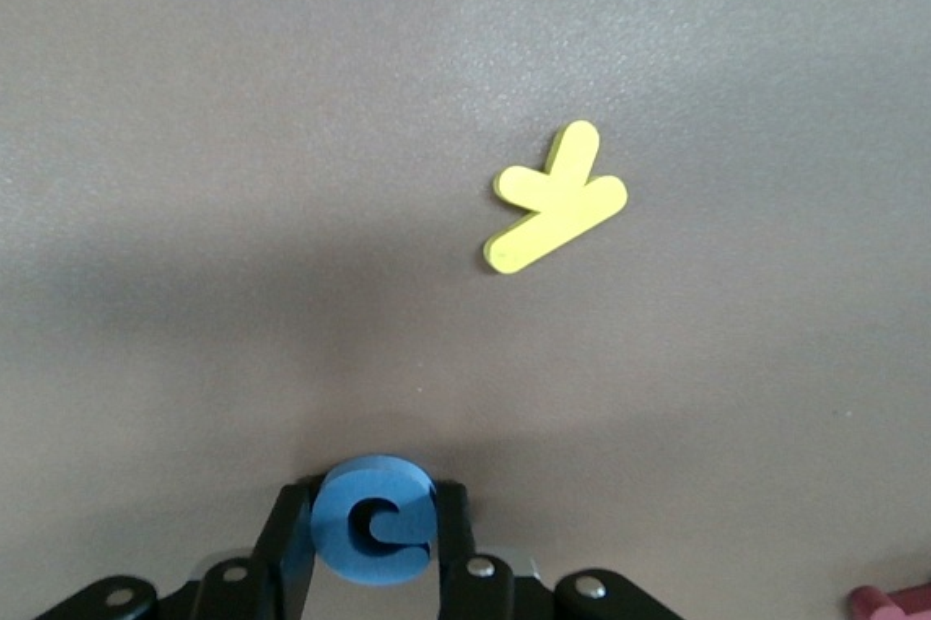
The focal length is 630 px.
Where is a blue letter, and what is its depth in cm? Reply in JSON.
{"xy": [373, 521], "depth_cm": 15.1}
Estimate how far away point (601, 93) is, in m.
0.141
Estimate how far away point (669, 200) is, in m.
0.145
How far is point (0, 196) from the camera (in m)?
0.145
